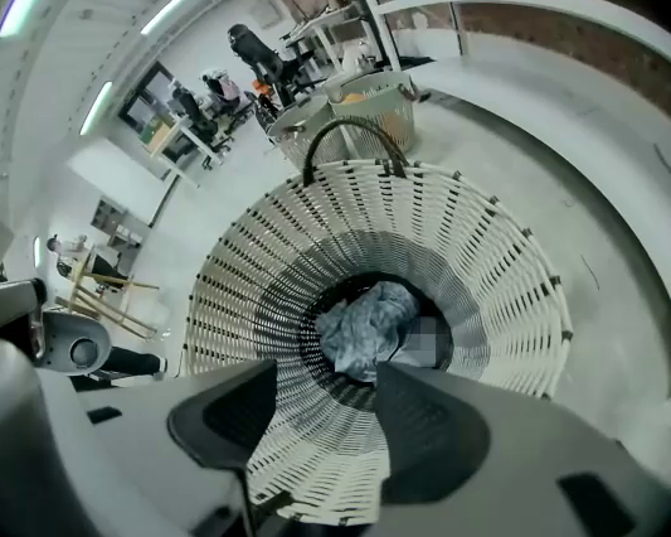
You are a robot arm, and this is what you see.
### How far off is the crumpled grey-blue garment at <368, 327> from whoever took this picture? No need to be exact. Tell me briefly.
Roughly 44 centimeters.

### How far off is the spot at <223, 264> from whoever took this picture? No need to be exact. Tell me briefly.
Roughly 31 centimeters.

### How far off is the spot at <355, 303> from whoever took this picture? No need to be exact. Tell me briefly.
Roughly 50 centimeters.

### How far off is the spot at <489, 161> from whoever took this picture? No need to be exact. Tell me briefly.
Roughly 58 centimeters.

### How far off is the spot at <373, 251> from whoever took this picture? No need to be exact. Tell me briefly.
Roughly 38 centimeters.

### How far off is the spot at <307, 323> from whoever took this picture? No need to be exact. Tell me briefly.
Roughly 49 centimeters.

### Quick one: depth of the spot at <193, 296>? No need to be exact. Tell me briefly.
It's 27 centimeters away.

